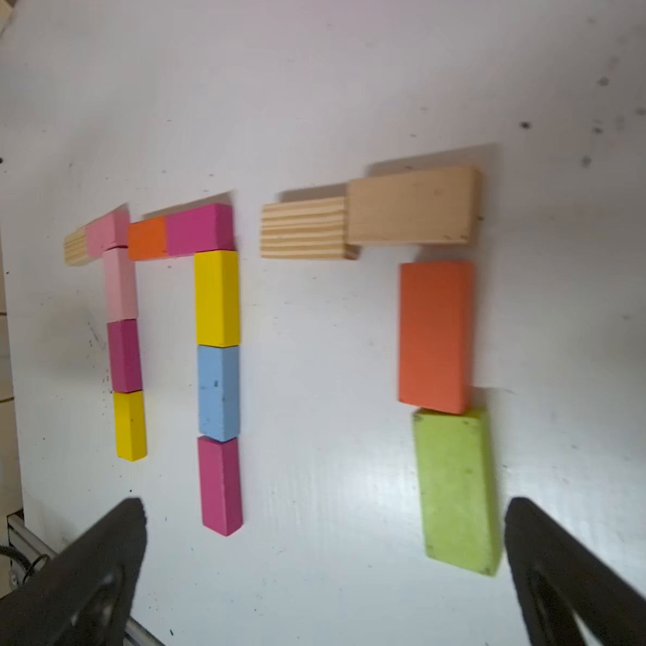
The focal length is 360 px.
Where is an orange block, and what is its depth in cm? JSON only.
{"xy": [433, 333], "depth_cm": 15.7}
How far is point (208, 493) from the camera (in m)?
0.26
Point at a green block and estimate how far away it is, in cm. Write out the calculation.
Location: (457, 485)
Endpoints: (451, 415), (465, 569)
Size in the image = √((465 − 451)² + (569 − 415)²) = 155 px
Actual size ≈ 6.3 cm
Distance = focal length × actual size ÷ size in the image = 360 × 6.3 ÷ 155 = 14.6 cm
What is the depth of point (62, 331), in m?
0.44
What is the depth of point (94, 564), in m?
0.08
